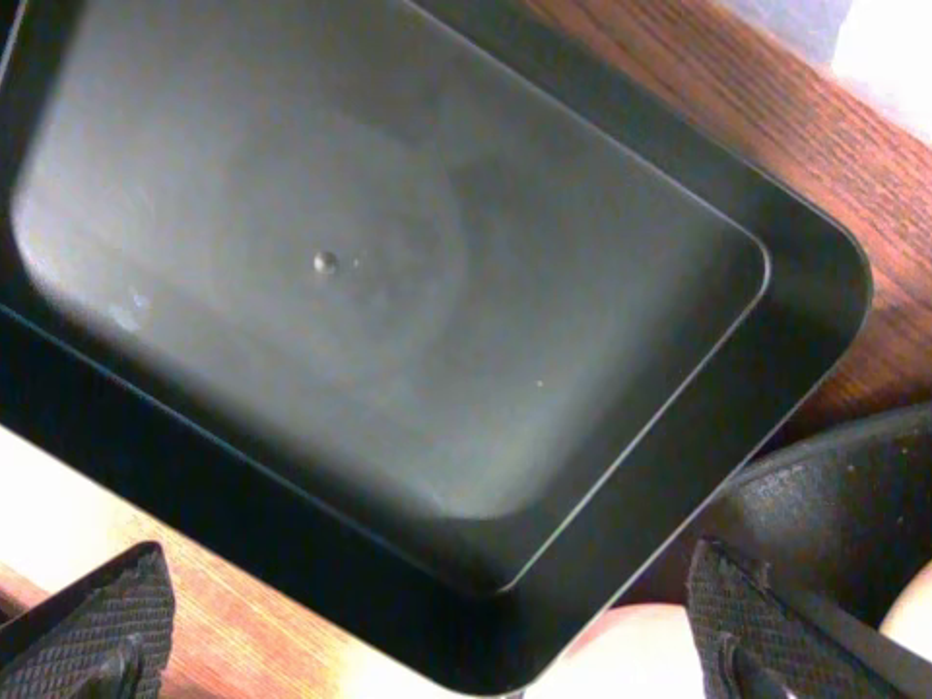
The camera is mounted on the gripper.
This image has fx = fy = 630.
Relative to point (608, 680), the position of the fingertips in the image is higher.
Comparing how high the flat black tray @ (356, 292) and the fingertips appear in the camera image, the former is higher.
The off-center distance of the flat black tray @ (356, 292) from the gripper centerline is 3 cm left.
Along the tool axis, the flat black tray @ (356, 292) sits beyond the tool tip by 14 cm.
